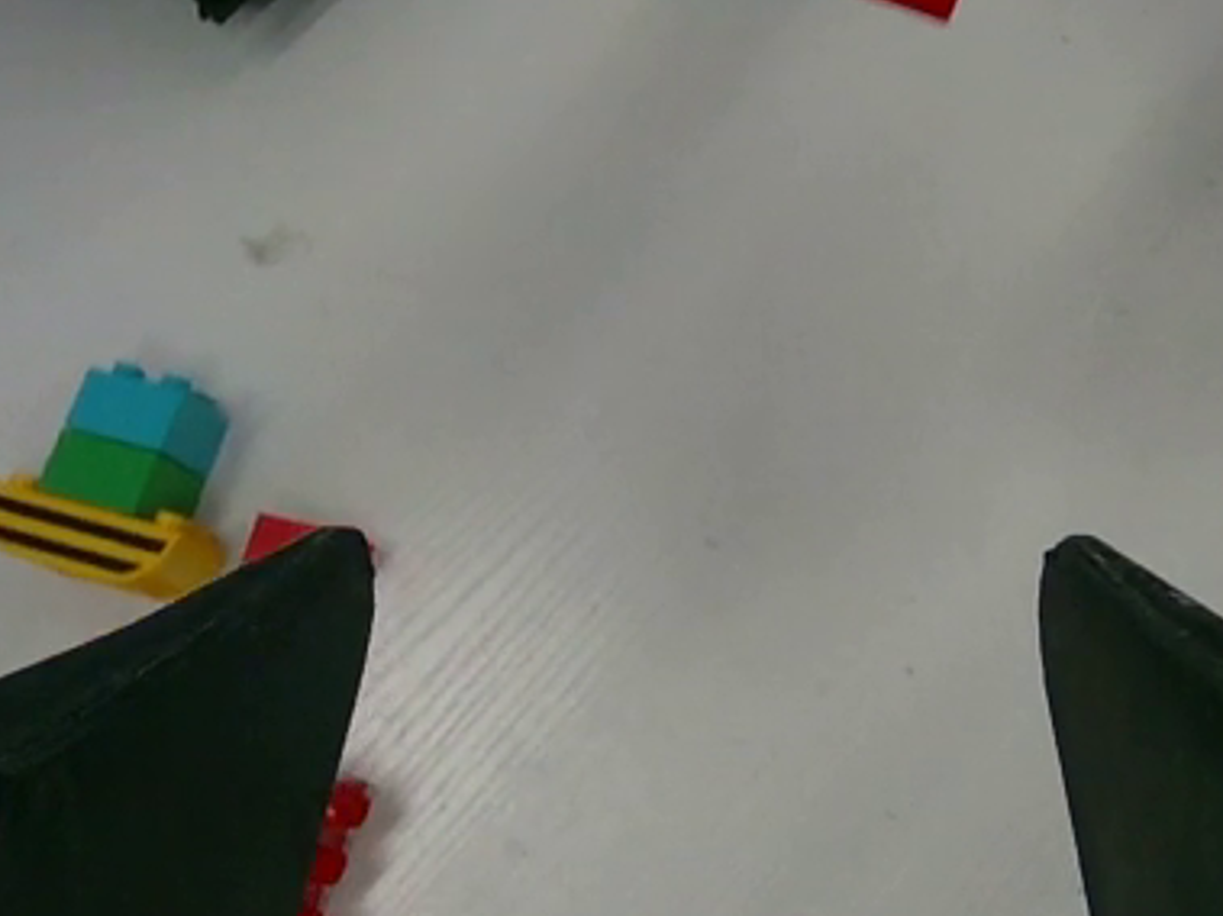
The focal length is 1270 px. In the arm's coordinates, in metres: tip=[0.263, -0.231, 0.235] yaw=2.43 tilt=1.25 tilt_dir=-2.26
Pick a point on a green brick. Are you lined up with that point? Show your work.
Green brick: at (91, 469)
Where the gripper would land if lowered vertically: (763, 753)
Offset right in the image ~ -0.192 m
Offset up in the image ~ 0.075 m
Image right, in the arm's axes = (cos(yaw), sin(yaw)) = (cos(2.43), sin(2.43)) = (-0.757, 0.653)
Image up, in the arm's axes = (-sin(yaw), cos(yaw)) = (-0.653, -0.757)
Move = offset right * image right + offset up * image up = -0.192 * (-0.757, 0.653) + 0.075 * (-0.653, -0.757) = (0.096, -0.182) m
Goal = tip + move = (0.263, -0.231) + (0.096, -0.182) = (0.359, -0.413) m
Length of the move = sqrt(0.096**2 + (-0.182)**2) = 0.206 m
Lined up (within 0.02 m)? 0.206 >= 0.02, so no
